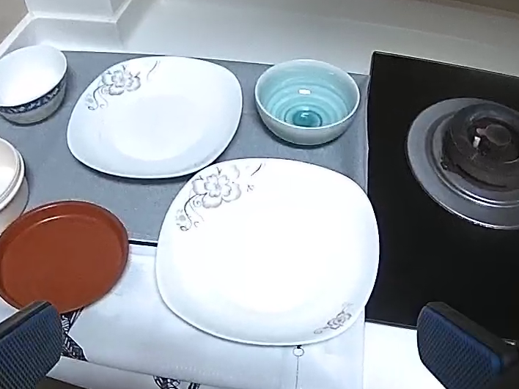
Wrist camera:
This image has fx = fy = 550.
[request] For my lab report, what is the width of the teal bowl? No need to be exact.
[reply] I'd say 12 cm.
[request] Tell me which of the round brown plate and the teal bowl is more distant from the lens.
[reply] I think the teal bowl.
